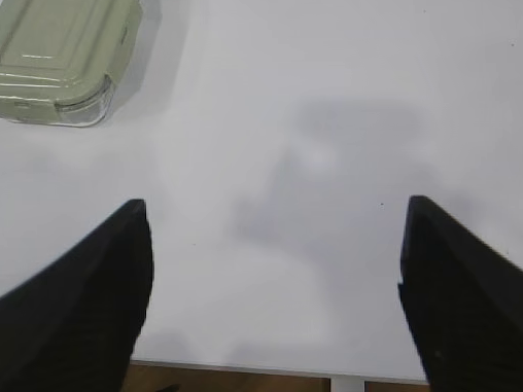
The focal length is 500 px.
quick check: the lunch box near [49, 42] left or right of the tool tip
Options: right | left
left
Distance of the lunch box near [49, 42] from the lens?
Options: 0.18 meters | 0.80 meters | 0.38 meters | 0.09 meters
0.38 meters
